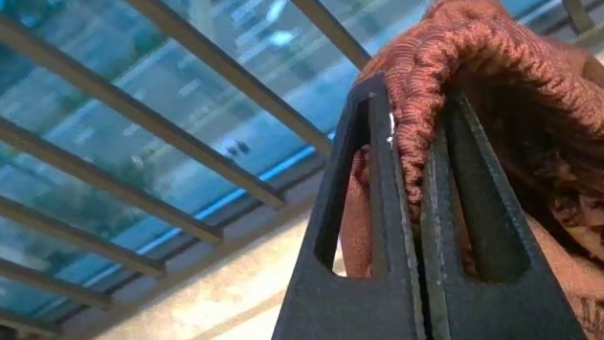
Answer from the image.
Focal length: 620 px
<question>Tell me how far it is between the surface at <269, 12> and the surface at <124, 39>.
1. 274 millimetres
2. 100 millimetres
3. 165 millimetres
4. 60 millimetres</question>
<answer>3. 165 millimetres</answer>
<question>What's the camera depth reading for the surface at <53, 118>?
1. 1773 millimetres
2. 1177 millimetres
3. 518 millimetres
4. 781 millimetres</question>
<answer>4. 781 millimetres</answer>
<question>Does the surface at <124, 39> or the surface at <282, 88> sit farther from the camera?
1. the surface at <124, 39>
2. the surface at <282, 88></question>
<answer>2. the surface at <282, 88></answer>
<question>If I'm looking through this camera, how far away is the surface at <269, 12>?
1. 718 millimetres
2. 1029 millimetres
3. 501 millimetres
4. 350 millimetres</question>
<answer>1. 718 millimetres</answer>
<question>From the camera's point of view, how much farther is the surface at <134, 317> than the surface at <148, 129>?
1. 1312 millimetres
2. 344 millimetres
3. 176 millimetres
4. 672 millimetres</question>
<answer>2. 344 millimetres</answer>
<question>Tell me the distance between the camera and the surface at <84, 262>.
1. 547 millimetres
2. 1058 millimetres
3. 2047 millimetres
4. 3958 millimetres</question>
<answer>2. 1058 millimetres</answer>
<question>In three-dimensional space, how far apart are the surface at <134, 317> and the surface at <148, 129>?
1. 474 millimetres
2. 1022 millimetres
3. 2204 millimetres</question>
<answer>1. 474 millimetres</answer>
